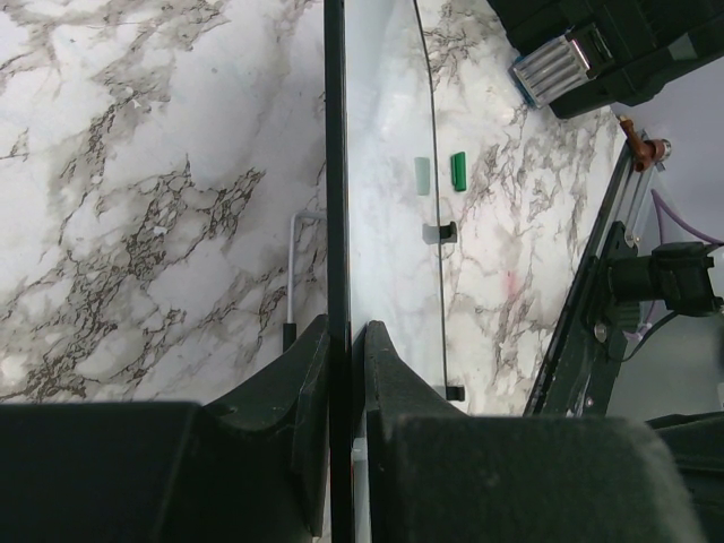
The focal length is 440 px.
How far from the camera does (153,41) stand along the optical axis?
0.998 feet

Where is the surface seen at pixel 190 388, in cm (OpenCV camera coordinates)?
(-11.6, 7.4, 29.3)

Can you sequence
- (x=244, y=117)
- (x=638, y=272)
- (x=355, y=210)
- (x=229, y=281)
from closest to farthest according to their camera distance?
(x=355, y=210) < (x=229, y=281) < (x=244, y=117) < (x=638, y=272)

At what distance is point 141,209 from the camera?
288mm

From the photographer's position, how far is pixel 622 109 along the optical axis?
74.4 cm

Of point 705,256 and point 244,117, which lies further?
point 705,256

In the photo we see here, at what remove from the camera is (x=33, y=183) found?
10.07 inches

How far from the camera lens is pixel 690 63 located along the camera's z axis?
48.0 centimetres

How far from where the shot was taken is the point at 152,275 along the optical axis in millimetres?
287

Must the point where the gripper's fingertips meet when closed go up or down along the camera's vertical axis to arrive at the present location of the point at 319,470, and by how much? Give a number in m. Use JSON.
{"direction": "down", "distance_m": 0.028}

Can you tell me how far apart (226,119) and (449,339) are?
0.924 feet

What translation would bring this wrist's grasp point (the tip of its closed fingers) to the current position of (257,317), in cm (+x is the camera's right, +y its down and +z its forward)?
(-7.3, 1.1, 17.7)

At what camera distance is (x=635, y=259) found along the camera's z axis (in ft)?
1.973

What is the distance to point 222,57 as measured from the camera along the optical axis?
33.2cm

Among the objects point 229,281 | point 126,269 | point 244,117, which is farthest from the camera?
point 244,117

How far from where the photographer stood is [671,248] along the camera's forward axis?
55.1 centimetres

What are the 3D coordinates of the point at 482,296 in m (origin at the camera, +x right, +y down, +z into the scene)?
(0.126, 0.022, 0.476)

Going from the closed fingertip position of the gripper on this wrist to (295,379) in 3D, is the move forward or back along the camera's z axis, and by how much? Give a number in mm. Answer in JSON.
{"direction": "back", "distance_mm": 57}

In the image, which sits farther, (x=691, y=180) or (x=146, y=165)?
(x=691, y=180)

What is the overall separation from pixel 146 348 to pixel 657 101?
827mm

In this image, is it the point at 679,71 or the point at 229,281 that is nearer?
the point at 229,281

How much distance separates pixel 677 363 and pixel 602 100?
0.473 meters

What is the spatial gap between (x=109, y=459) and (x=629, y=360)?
2.432ft

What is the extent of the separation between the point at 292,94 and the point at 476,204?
0.232 meters

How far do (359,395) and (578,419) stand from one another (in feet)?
0.304

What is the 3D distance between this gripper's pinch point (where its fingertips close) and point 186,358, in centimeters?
18.7

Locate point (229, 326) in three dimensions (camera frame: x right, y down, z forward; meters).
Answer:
(-0.096, 0.035, 0.313)
